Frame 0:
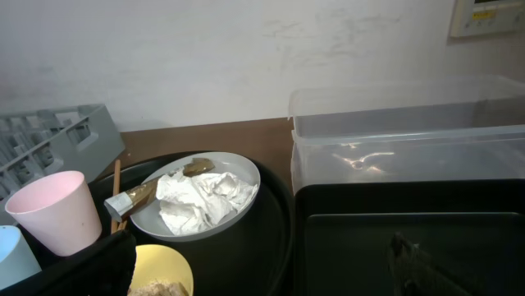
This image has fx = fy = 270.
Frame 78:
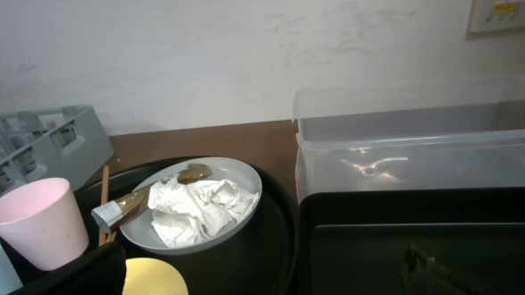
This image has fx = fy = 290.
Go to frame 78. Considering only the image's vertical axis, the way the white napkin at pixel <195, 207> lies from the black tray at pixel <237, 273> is up.
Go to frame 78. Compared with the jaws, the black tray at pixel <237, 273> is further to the left in the image.
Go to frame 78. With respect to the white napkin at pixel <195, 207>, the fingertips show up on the right side of the frame.
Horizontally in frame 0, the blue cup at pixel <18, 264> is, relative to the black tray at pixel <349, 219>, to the left.
